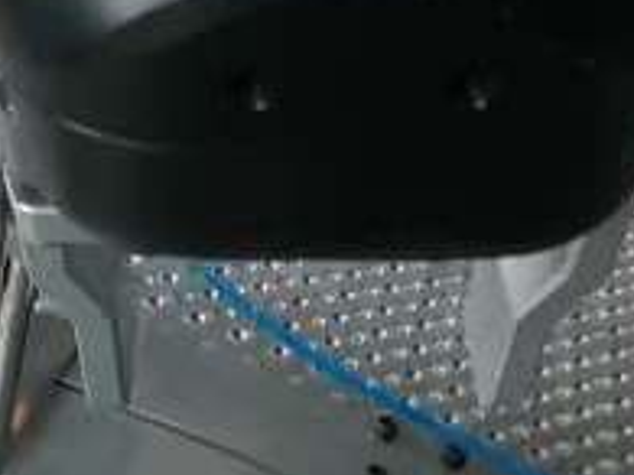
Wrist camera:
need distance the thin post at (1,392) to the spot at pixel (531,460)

24.6 cm

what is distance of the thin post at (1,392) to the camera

26.6 cm

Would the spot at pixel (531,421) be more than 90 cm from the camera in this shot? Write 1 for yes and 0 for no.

0

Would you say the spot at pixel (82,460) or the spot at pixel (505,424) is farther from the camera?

the spot at pixel (505,424)

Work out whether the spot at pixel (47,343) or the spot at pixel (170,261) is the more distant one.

the spot at pixel (170,261)

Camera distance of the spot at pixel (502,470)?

41.3 cm

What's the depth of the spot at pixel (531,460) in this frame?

42.6 cm

